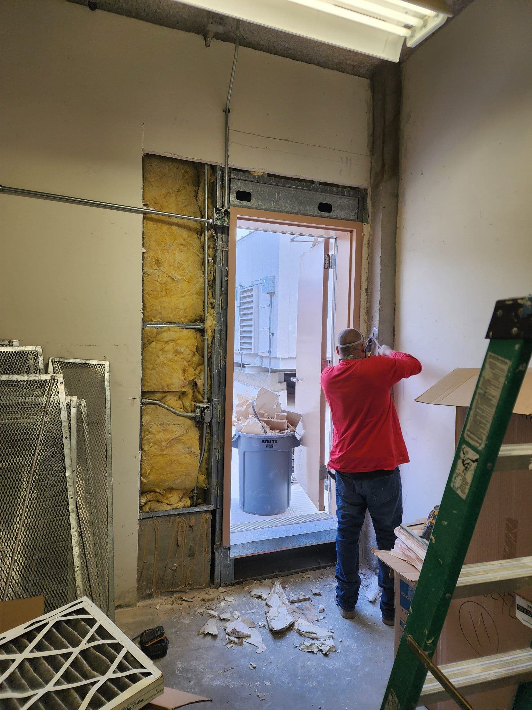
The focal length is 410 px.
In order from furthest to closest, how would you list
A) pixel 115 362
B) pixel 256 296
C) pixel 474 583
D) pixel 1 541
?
pixel 256 296 > pixel 115 362 > pixel 1 541 > pixel 474 583

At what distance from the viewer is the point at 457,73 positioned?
221cm

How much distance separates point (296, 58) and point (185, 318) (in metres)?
1.81

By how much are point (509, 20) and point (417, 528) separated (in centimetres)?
239

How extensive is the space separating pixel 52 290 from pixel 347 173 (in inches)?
78.8

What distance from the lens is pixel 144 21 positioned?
7.47 feet

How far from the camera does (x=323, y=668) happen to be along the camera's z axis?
194cm

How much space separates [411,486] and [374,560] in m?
0.64

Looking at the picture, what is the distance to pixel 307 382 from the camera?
342 centimetres

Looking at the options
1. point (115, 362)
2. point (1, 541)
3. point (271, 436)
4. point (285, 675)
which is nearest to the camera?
point (1, 541)

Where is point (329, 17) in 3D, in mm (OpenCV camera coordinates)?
(257, -1366, 1653)

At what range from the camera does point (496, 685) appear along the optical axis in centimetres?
86

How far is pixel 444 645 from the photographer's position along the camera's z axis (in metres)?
1.61

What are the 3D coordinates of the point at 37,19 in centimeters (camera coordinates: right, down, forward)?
(-116, -170, 207)

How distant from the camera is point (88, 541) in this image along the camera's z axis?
6.36ft

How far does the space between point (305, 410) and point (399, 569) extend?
1866mm

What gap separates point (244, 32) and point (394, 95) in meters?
1.03

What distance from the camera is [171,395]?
2.51 meters

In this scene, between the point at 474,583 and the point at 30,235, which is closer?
the point at 474,583

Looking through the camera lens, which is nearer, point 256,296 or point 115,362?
point 115,362

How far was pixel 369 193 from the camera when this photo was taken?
112 inches

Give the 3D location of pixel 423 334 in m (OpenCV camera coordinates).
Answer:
(0.94, -0.12, 2.45)

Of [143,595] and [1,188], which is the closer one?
[1,188]
